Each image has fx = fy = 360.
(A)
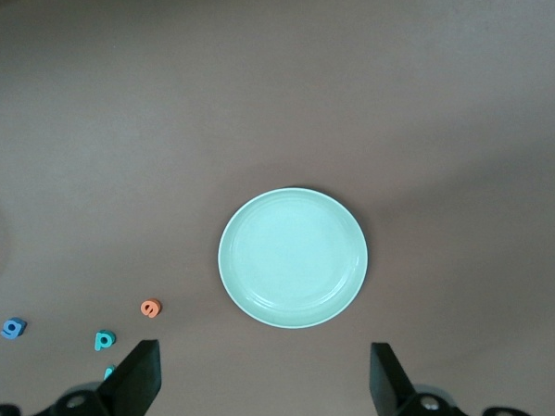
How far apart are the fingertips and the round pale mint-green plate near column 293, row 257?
Distance is 33.4 cm.
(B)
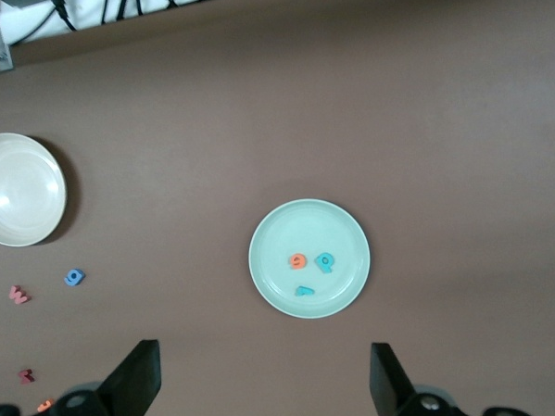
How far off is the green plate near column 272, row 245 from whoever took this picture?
I'd estimate 61.2 cm.
